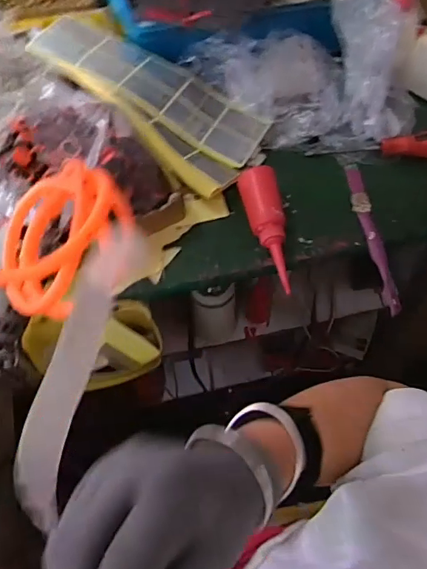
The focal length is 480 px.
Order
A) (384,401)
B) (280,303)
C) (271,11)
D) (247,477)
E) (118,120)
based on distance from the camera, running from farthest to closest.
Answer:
(280,303) > (271,11) > (118,120) > (384,401) > (247,477)

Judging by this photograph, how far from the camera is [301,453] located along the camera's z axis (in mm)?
291

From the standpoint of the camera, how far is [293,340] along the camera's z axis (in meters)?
1.131

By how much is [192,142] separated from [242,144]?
0.218 ft

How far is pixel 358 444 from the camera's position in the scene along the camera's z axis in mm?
343

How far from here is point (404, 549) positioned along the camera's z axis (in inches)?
9.47

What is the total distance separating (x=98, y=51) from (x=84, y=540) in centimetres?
64.7

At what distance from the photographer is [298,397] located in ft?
1.110

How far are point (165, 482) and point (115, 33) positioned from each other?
0.682m

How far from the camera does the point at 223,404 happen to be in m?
1.276

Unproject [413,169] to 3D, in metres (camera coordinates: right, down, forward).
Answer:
(0.279, -0.159, 0.674)

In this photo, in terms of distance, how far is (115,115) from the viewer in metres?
0.553

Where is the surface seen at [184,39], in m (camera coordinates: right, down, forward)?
(-0.039, -0.337, 0.695)

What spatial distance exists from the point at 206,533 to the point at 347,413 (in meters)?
0.175

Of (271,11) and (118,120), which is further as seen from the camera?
(271,11)

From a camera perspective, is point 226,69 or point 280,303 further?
point 280,303

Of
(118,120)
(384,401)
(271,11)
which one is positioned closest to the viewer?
(384,401)

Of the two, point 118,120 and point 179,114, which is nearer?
point 118,120

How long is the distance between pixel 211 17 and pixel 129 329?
0.420 meters

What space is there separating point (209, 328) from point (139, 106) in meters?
0.415

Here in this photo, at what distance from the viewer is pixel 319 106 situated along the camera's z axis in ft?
2.174

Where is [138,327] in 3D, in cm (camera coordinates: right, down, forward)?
(-9.3, 5.4, 60.6)

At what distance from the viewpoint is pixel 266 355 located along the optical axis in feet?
3.828
